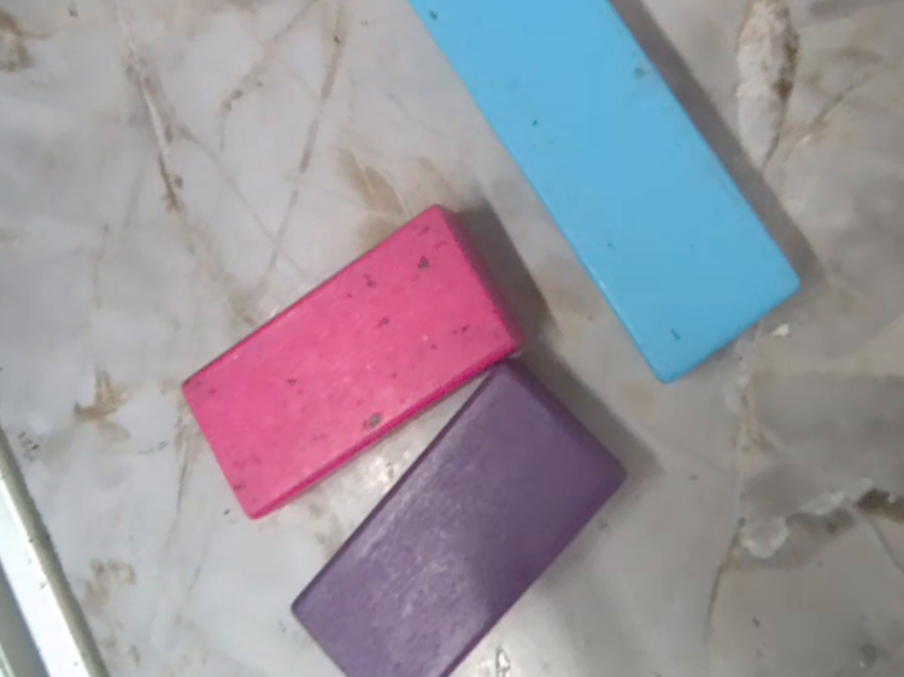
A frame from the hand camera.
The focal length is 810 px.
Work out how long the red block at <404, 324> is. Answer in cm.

About 6.0 centimeters.

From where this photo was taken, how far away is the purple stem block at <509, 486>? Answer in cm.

About 14.4 centimeters.

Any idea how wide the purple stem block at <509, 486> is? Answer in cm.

About 2.9 centimeters.

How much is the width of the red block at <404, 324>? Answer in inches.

About 1.1 inches.

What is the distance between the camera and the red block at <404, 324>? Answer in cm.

About 14.6 centimeters.

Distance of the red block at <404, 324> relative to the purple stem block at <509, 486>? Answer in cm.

About 3.3 centimeters.

